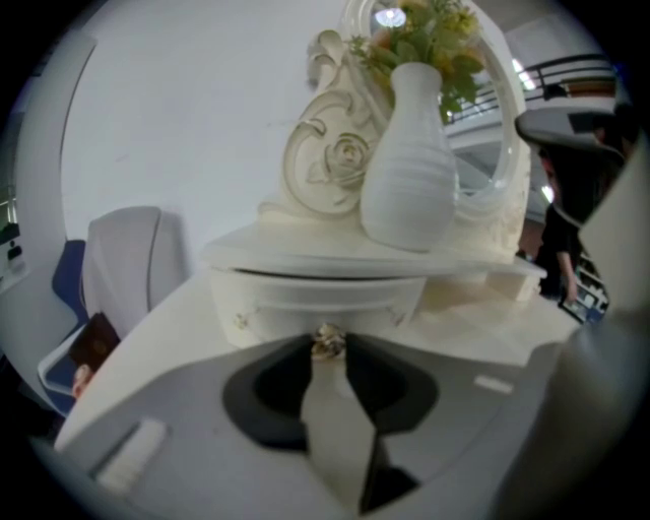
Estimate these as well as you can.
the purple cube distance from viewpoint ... can't see any purple cube
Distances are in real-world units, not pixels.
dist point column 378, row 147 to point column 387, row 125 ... 89 mm
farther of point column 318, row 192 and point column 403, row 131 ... point column 318, row 192
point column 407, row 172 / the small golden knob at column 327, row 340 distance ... 143 mm
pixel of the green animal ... no green animal visible
